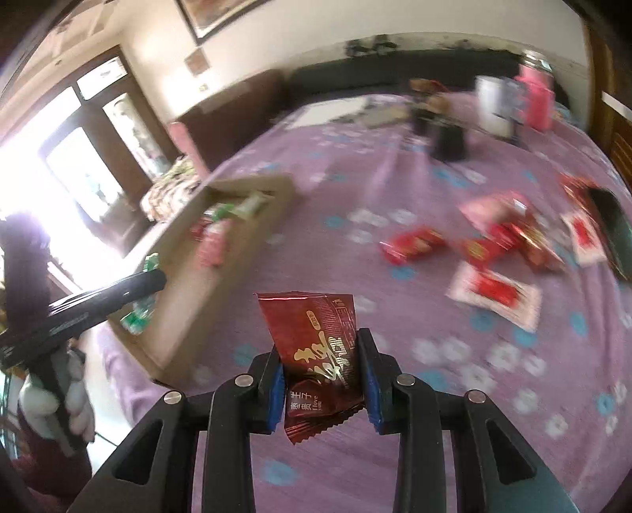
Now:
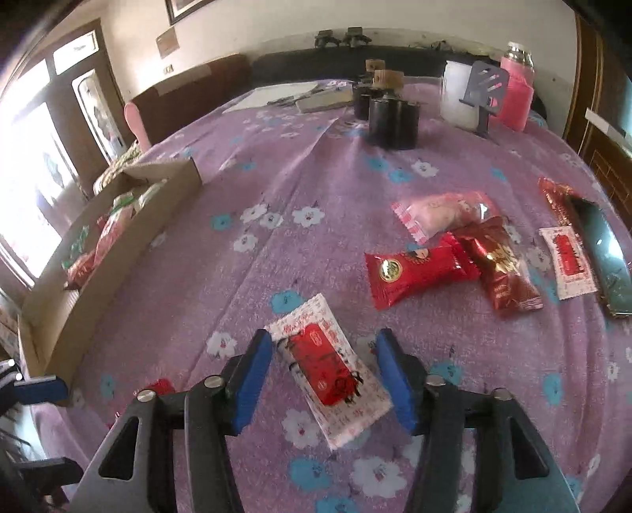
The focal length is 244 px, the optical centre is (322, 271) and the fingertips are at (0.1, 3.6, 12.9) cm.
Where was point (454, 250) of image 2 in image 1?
[503, 233]
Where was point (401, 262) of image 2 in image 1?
[479, 244]
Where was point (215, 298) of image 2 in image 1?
[350, 275]
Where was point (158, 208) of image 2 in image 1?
[269, 215]
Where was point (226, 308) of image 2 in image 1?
[360, 281]
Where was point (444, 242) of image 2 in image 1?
[496, 228]
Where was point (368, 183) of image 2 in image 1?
[438, 189]
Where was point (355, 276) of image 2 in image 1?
[447, 253]
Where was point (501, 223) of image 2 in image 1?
[533, 215]
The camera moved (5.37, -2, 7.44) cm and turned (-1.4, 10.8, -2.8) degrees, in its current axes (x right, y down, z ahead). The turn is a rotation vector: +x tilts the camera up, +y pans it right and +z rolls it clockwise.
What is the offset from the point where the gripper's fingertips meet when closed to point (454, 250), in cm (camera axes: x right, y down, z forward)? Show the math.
Match in image 1: (503, 233)
Lens distortion: too large to triangulate
Depth ≈ 13.6 cm
Right of the camera ≈ 8.3 cm
Down from the camera ≈ -1.3 cm
From the fingertips = (right, down, depth) − fingertips = (8.3, -1.3, 13.6) − (0.1, 3.6, 12.9) = (8.2, -4.9, 0.7) cm
Would the fingertips close on that exact spot? no
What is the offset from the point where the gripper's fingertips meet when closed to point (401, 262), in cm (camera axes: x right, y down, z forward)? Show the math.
Match in image 1: (479, 244)
Lens distortion: too large to triangulate
Depth ≈ 13.5 cm
Right of the camera ≈ 4.6 cm
Down from the camera ≈ -0.5 cm
From the fingertips = (right, down, depth) − fingertips = (4.6, -0.5, 13.5) − (0.1, 3.6, 12.9) = (4.5, -4.1, 0.6) cm
Would the fingertips close on that exact spot? no
